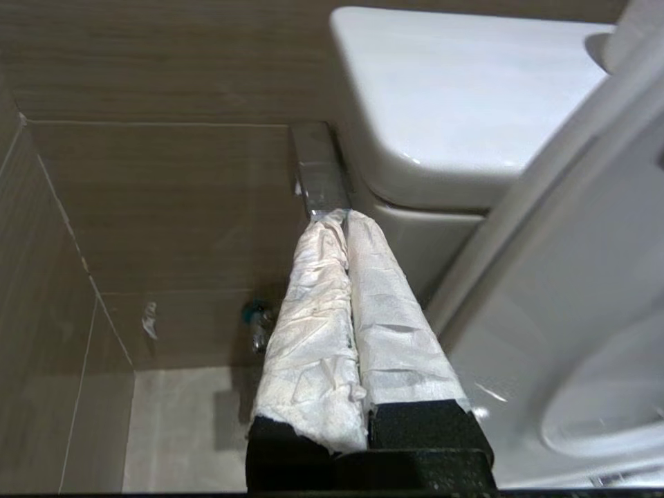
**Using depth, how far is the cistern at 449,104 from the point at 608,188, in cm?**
Somewhere around 9.4 centimeters.

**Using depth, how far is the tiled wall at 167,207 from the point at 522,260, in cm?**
Somewhere around 46.6 centimeters.

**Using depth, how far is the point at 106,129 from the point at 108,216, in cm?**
Somewhere around 12.7 centimeters.

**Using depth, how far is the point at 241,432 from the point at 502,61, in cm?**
Somewhere around 77.9 centimeters.

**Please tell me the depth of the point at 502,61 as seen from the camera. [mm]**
The point at 502,61 sits about 292 millimeters away.

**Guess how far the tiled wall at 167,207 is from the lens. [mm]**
Approximately 558 millimeters.

